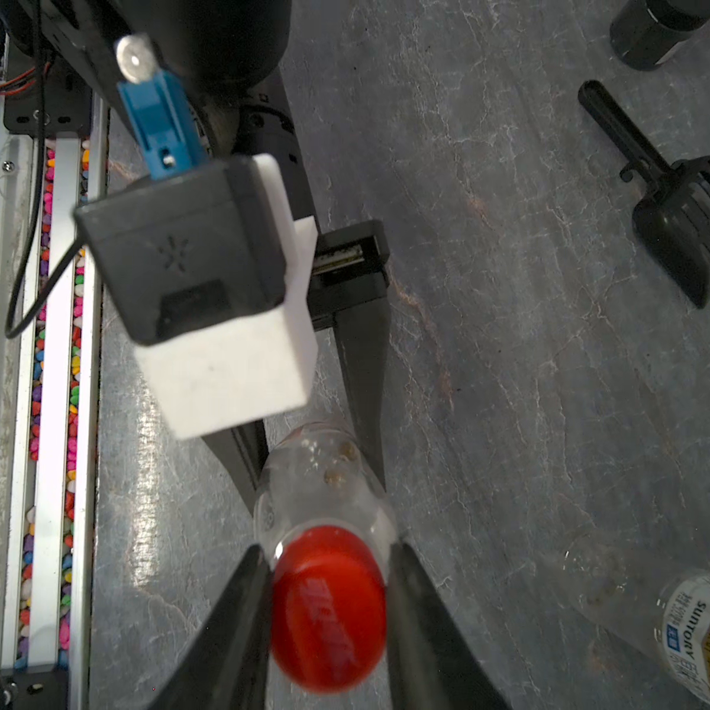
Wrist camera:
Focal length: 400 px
Q: in the tool frame, how should the end effector translate to align with the shorter bottle located at x=347, y=531? Report lengths in inches.
Answer: right: 0.2 inches and up: 0.3 inches
what is distance of the red cap to the camera
[A] 7.4 inches
[B] 3.4 inches
Answer: B
